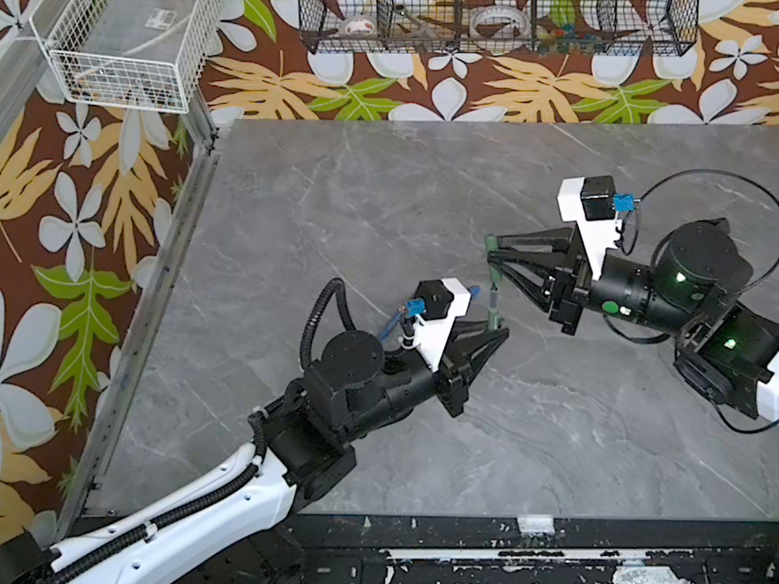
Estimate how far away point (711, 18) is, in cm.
107.4
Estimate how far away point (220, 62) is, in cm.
114.7
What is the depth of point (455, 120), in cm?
125.8
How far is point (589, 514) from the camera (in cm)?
81.6
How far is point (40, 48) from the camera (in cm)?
75.0
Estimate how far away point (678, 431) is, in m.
0.88
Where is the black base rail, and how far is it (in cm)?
(367, 571), 77.0 cm
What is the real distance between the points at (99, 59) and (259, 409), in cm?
46.0
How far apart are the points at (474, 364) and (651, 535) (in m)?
0.34
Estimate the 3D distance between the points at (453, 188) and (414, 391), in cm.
53.4
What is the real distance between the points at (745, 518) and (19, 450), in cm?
88.7
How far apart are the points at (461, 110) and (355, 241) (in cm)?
33.7
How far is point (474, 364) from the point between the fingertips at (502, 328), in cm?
5.1
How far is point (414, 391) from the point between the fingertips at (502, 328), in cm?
13.1
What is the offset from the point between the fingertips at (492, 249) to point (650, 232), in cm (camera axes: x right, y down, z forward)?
13.9, -2.2, -7.4
